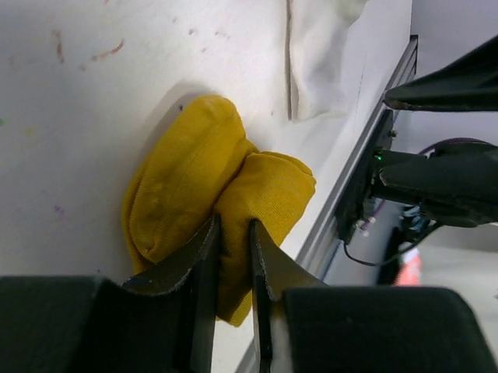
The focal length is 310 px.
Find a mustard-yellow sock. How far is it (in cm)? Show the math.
Location: (199, 155)
Opposite edges: (130, 251), (235, 109)
Size in the image = sqrt((235 - 130)**2 + (251 - 109)**2) = 177 px
True size ~ 7.8 cm
Distance from the camera = focal length * true size / size in the image = 310 * 7.8 / 177 = 13.7 cm
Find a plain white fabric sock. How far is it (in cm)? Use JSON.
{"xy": [320, 22], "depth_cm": 20.9}
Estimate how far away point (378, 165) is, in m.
0.367
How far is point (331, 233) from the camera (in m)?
0.334
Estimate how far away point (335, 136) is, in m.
0.294
